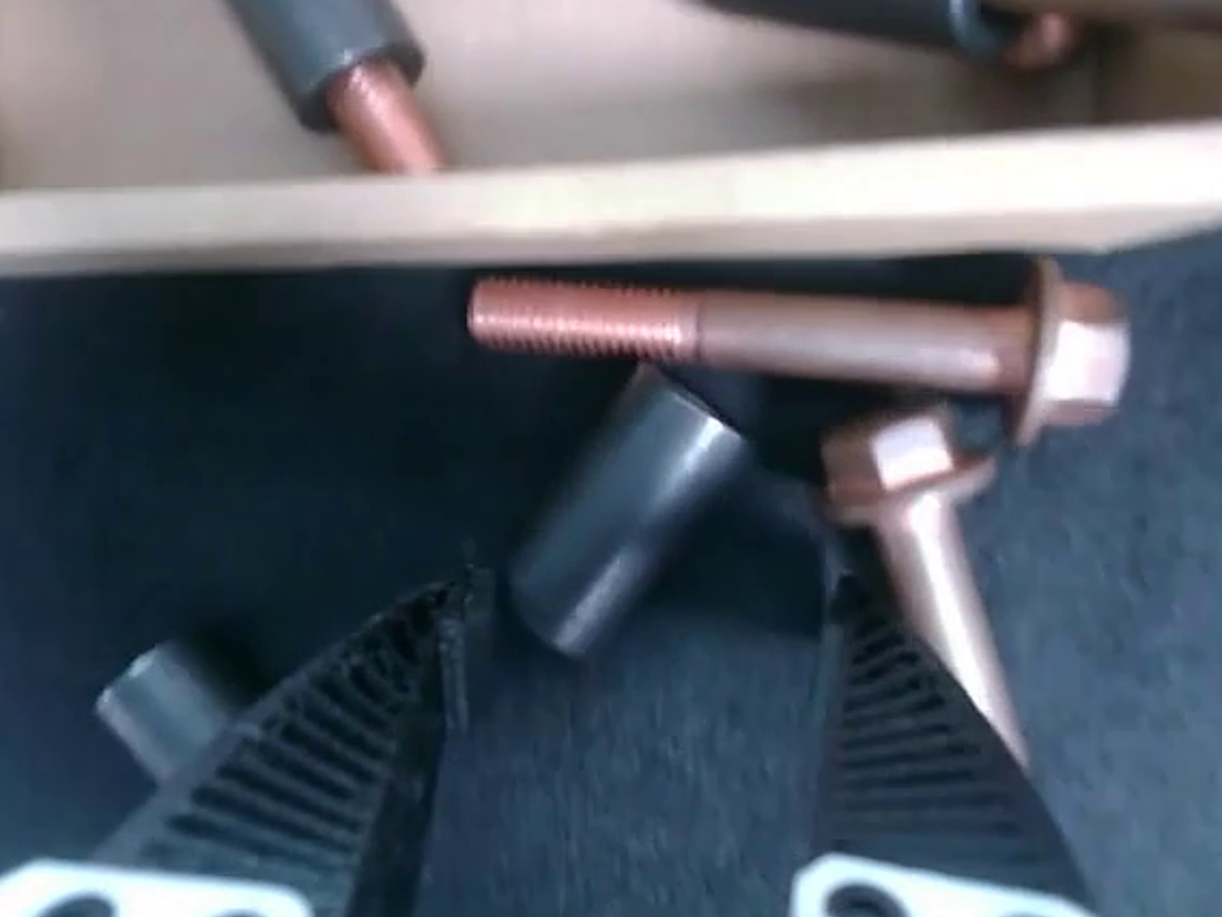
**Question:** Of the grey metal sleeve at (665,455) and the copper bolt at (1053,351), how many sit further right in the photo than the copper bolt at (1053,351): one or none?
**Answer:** None.

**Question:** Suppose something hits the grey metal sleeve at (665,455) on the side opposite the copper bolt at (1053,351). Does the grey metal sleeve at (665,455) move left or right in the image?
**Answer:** Right.

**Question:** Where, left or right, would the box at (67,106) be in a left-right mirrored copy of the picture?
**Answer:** Right.

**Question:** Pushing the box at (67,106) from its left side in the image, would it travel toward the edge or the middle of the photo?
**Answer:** The middle.

